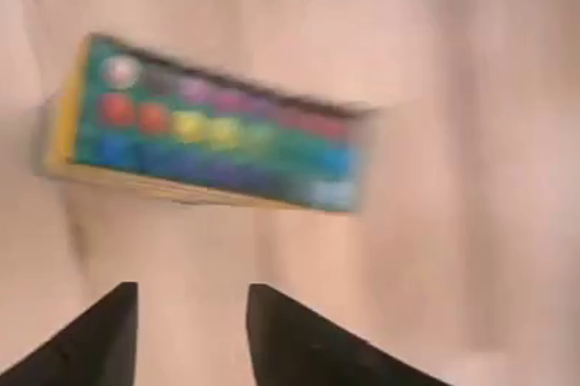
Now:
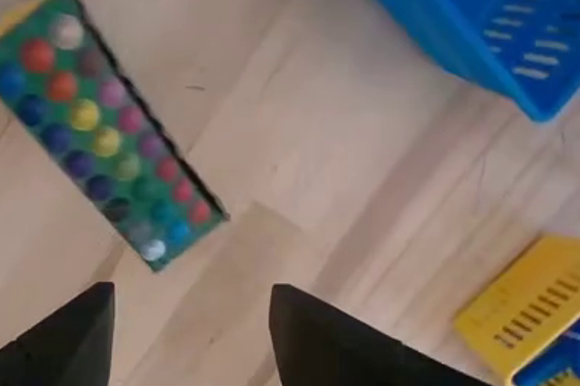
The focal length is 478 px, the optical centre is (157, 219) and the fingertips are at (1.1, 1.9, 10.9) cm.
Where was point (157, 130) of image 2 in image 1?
[248, 92]
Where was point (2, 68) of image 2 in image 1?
[98, 141]
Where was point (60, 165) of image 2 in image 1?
[202, 183]
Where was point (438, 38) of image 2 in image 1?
out of view
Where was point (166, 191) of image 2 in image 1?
[309, 137]
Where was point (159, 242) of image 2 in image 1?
[340, 184]
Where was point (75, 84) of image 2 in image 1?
[159, 107]
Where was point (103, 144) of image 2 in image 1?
[222, 137]
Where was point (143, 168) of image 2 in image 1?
[273, 130]
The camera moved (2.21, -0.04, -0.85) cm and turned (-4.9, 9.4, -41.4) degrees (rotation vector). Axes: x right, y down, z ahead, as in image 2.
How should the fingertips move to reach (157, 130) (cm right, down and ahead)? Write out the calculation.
Match in image 1: (248, 92)
Lens distortion: small
Corrected for the turn = (248, 92) rotated by (4.9, -9.4, 41.4) degrees = (250, 120)
Parallax in x = 250 - 157 = 93 px
Pixels from centre = 250 - 157 = 93 px
Depth = (focal length * move right - pixels from centre * move ahead) / parallax = (478 * 2.21 - 93 * (-0.85)) / 93 = (1056.38 - (-79.05)) / 93 = 1135.43 / 93 = 12.2 cm
Right of the camera = (x - centre x) * depth / focal length = (157 - 157) * 12.2 / 478 = 0.0 cm
Down from the camera = (y - centre y) * depth / focal length = (130 - 219) * 12.2 / 478 = -2.3 cm
Offset = (right, down, depth) - fingertips = (0.0, -2.3, 12.2) - (1.1, 1.9, 10.9) = (-1.1, -4.2, 1.3) cm
Would the fingertips close on that exact spot? no
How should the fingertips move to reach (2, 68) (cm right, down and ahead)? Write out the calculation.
Match in image 1: (98, 141)
Lens distortion: small
Corrected for the turn = (98, 141) rotated by (4.9, -9.4, 41.4) degrees = (106, 51)
Parallax in x = 106 - 2 = 104 px
Pixels from centre = 106 - 157 = -51 px
Depth = (focal length * move right - pixels from centre * move ahead) / parallax = (478 * 2.21 - (-51) * (-0.85)) / 104 = (1056.38 - 43.35) / 104 = 1013.03 / 104 = 9.7 cm
Right of the camera = (x - centre x) * depth / focal length = (2 - 157) * 9.7 / 478 = -3.1 cm
Down from the camera = (y - centre y) * depth / focal length = (68 - 219) * 9.7 / 478 = -3.1 cm
Offset = (right, down, depth) - fingertips = (-3.1, -3.1, 9.7) - (1.1, 1.9, 10.9) = (-4.2, -5.0, -1.2) cm
Would the fingertips close on that exact spot? no
